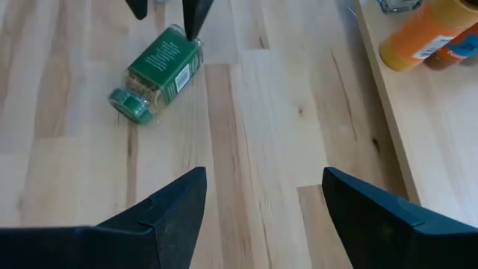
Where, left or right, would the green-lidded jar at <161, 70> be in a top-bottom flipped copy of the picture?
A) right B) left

B) left

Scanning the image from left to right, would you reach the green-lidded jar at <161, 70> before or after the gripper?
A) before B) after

A) before

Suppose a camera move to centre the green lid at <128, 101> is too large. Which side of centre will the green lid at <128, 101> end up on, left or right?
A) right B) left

A) right

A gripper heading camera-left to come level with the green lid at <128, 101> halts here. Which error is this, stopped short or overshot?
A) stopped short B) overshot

A) stopped short

